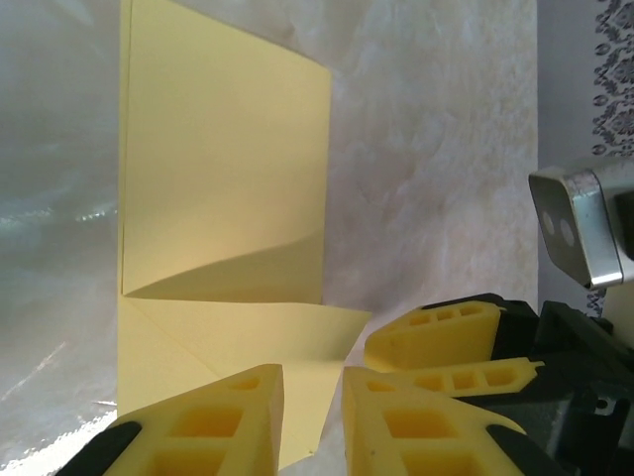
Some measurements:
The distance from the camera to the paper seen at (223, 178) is 152 mm.
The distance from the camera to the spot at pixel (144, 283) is 132 mm.
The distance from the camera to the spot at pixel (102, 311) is 123 mm.
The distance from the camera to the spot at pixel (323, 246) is 196 mm.
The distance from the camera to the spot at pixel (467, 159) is 312 mm.
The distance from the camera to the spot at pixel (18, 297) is 107 mm.
